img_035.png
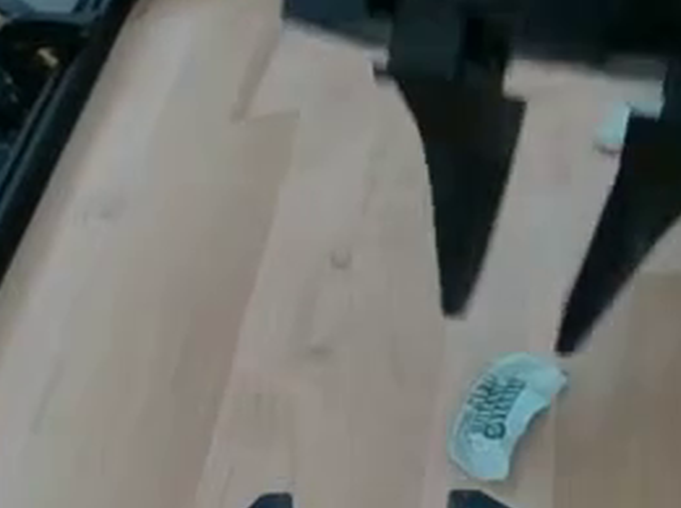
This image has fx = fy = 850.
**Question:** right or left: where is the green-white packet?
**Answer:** right

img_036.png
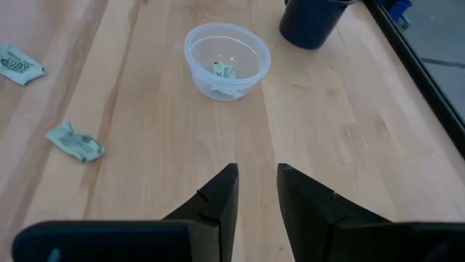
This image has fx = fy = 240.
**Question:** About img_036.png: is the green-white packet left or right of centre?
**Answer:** left

